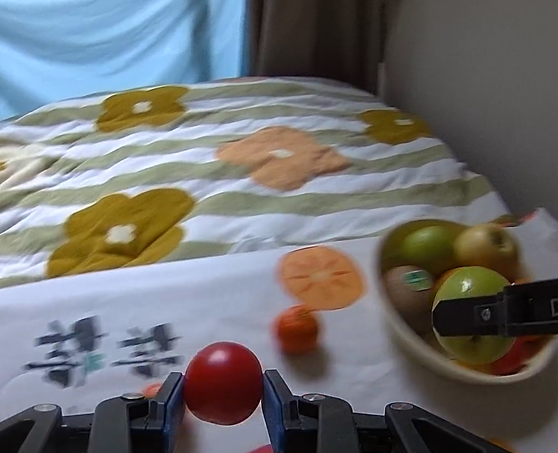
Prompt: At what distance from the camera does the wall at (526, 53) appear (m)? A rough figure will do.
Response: 0.83 m

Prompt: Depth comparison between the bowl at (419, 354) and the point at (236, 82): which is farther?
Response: the point at (236, 82)

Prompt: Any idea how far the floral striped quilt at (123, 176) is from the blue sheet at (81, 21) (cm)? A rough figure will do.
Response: 86 cm

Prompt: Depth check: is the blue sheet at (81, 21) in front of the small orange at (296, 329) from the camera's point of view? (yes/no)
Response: no

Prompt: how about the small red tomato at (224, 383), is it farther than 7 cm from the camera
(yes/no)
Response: yes

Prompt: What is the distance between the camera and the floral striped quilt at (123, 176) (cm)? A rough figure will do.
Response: 81 cm

